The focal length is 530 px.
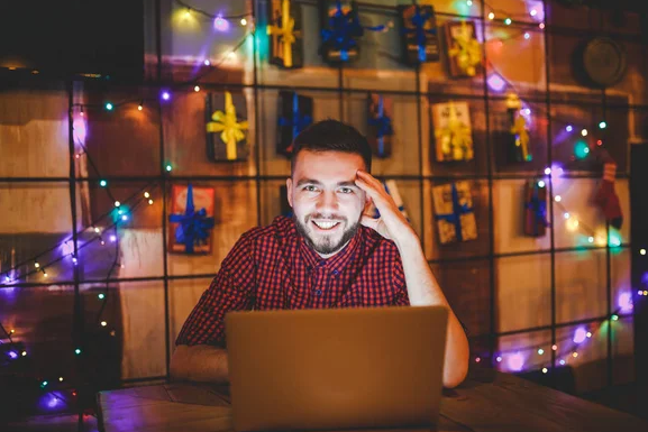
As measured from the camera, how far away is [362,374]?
997 millimetres

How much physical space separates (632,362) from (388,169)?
2767 millimetres

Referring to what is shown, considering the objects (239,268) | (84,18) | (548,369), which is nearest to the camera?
(239,268)

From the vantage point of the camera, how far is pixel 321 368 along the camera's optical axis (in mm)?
991

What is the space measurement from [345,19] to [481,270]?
1.98m

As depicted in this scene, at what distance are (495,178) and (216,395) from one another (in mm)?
3043

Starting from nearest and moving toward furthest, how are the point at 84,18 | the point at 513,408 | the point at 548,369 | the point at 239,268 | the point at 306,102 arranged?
1. the point at 513,408
2. the point at 239,268
3. the point at 84,18
4. the point at 306,102
5. the point at 548,369

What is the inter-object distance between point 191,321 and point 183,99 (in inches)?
65.0

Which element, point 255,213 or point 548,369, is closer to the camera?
point 255,213

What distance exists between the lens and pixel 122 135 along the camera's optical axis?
2990mm

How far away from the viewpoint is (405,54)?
352cm

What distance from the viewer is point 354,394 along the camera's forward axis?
1.01m

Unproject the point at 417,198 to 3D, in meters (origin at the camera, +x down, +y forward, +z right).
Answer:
(-0.12, 3.65, 0.64)

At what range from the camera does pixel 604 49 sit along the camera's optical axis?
423 centimetres

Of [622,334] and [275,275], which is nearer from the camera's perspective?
[275,275]

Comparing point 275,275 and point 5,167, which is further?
point 5,167

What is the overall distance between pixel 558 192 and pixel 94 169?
331 centimetres

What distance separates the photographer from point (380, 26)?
11.6 feet

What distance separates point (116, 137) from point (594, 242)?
3658 mm

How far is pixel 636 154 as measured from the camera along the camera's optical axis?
174 inches

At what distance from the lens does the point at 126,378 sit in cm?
296

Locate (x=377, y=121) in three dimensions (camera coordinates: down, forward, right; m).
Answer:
(-0.60, 3.40, 0.34)

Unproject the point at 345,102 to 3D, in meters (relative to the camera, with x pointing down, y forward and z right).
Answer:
(-0.74, 3.50, 0.14)
